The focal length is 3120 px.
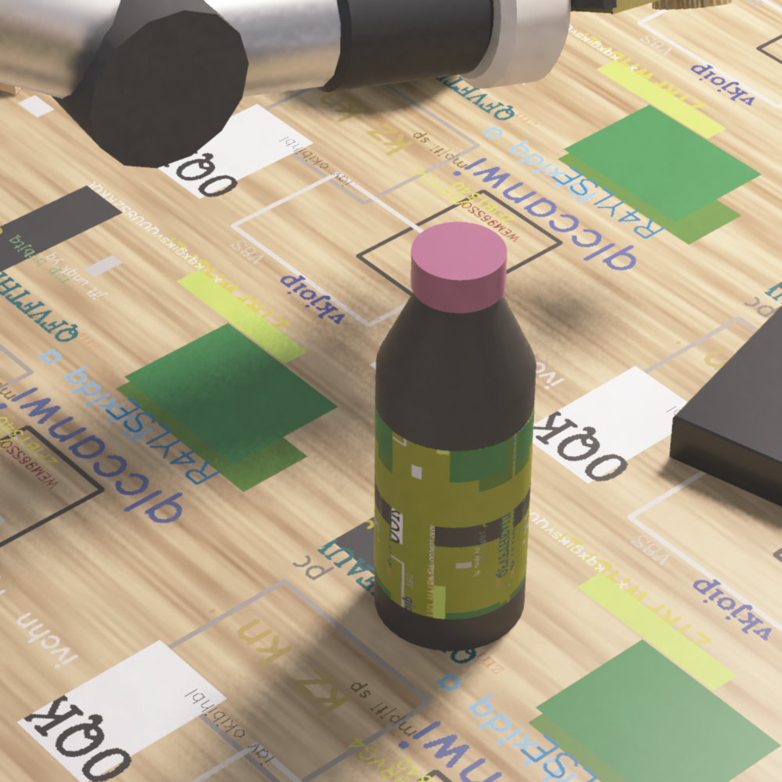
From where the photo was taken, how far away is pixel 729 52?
1.326 m

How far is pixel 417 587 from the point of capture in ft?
3.389

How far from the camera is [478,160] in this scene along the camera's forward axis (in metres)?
1.264

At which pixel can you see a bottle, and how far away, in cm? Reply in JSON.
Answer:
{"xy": [453, 448], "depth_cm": 99.0}

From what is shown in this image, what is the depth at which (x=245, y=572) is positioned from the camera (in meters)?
1.077

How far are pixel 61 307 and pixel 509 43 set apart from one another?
21.7 centimetres

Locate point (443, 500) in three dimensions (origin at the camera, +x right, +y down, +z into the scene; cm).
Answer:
(1.7, 3.5, 100.4)

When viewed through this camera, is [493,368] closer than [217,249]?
Yes

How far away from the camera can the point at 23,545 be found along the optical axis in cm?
108.6

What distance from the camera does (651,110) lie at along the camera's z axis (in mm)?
1292

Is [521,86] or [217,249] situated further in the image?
[521,86]

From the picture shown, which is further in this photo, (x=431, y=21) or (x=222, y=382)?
(x=222, y=382)

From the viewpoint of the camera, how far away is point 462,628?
41.01 inches

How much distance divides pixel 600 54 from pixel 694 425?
266 mm

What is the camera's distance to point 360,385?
115.5 cm

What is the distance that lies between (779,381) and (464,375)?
190 millimetres

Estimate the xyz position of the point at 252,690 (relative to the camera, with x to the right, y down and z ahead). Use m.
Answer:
(-0.046, 0.099, 1.033)

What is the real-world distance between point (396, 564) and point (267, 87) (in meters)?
0.169
